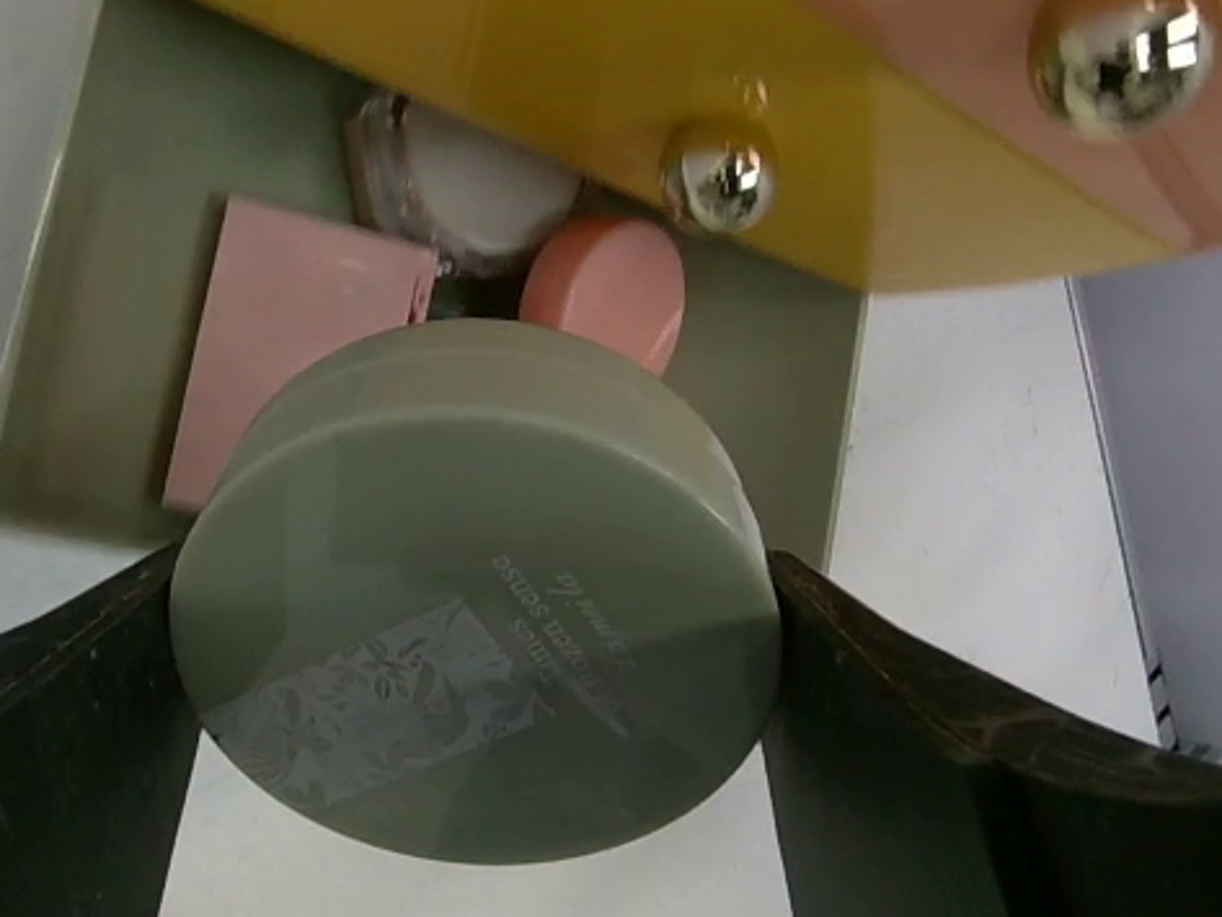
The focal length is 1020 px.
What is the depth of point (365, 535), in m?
0.11
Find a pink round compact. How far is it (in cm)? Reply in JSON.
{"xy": [605, 282], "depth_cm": 27.2}
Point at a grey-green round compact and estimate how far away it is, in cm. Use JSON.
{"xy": [474, 590], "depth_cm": 11.4}
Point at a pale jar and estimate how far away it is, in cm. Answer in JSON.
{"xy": [455, 187], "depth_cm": 26.2}
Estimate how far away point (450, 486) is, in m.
0.11
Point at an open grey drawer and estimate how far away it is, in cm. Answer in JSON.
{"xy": [122, 264], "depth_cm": 22.3}
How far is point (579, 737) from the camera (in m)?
0.12
